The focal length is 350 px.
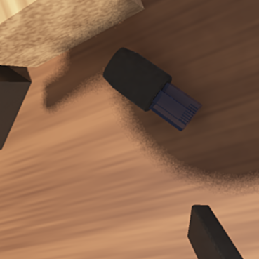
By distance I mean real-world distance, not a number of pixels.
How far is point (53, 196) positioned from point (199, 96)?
0.266 feet

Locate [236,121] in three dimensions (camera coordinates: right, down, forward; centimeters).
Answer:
(3.9, -0.3, 13.7)

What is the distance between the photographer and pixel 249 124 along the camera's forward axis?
0.136 meters

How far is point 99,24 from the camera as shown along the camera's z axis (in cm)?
13.7

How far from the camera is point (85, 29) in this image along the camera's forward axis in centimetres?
13.7

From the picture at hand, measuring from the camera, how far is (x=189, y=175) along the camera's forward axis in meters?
0.144

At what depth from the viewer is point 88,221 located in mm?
160

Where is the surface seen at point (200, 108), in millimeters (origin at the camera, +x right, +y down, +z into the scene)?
(27, -8, 140)

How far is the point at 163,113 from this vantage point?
134 mm

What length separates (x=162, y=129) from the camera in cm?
14.5

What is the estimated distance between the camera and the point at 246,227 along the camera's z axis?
14.0 centimetres

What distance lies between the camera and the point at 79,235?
163 millimetres

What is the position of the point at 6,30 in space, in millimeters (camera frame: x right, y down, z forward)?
(-38, -31, 106)
